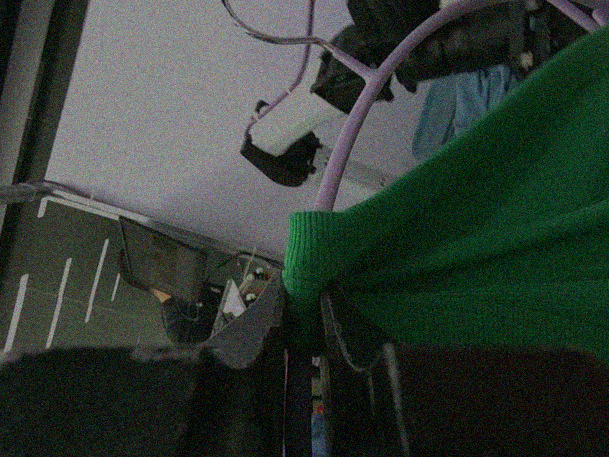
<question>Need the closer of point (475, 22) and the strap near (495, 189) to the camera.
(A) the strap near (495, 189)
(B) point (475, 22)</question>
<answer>(A)</answer>
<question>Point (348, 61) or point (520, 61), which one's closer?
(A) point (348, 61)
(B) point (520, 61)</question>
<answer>(B)</answer>
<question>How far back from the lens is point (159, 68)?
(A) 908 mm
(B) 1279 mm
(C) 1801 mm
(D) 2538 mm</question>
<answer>(A)</answer>
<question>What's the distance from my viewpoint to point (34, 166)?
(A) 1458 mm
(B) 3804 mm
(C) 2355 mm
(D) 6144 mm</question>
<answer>(C)</answer>
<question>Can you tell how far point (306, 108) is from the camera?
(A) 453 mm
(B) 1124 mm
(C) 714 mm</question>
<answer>(A)</answer>
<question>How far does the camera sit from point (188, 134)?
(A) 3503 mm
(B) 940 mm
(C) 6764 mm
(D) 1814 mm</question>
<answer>(B)</answer>
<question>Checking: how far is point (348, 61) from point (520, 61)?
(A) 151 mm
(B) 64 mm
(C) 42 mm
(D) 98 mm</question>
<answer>(A)</answer>
